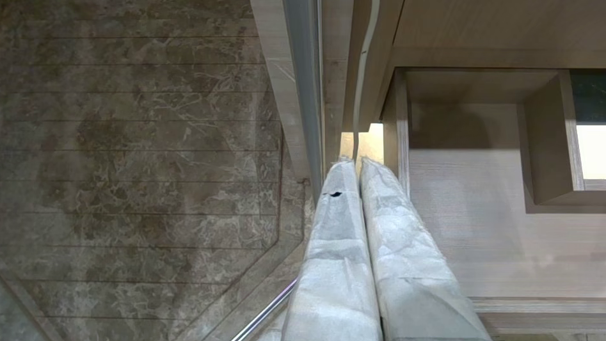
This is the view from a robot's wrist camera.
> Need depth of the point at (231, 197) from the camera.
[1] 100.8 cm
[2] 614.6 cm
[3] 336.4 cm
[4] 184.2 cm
1
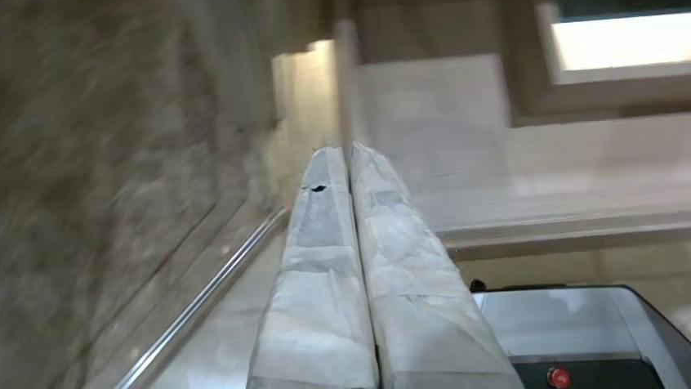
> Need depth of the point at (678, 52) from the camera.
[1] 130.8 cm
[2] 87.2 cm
2
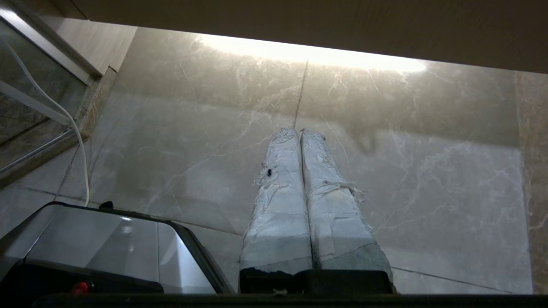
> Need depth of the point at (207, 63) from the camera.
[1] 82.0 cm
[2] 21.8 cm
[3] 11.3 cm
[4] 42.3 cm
1
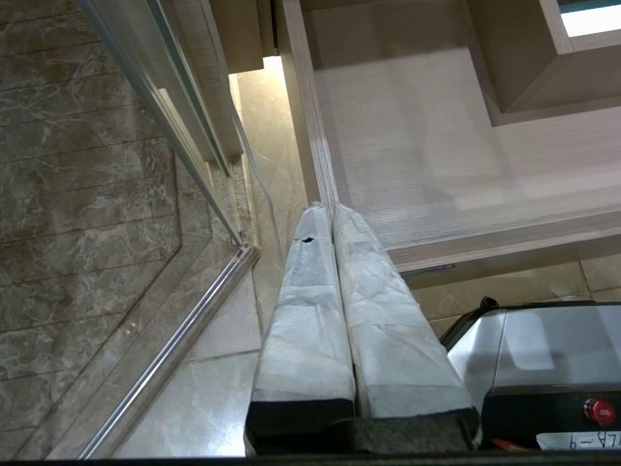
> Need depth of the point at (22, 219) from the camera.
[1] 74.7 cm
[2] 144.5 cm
1
